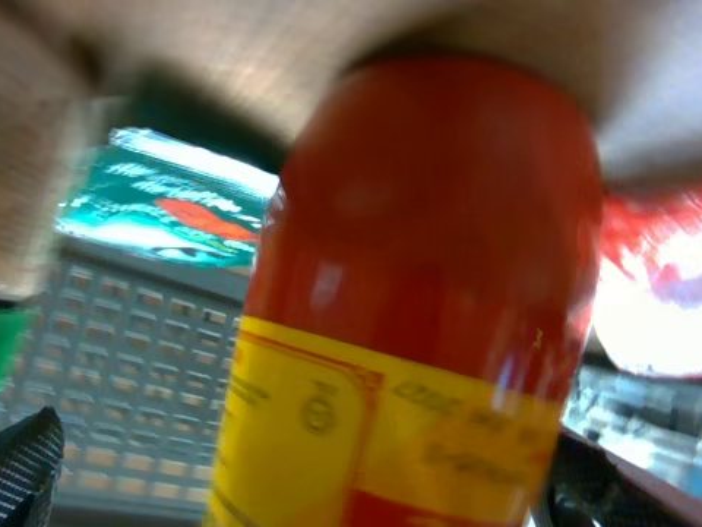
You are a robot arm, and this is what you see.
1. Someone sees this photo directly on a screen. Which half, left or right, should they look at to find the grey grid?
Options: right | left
left
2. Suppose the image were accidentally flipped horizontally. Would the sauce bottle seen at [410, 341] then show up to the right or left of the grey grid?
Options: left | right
left
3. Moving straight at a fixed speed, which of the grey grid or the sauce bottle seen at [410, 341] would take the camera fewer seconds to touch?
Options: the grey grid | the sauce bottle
the sauce bottle
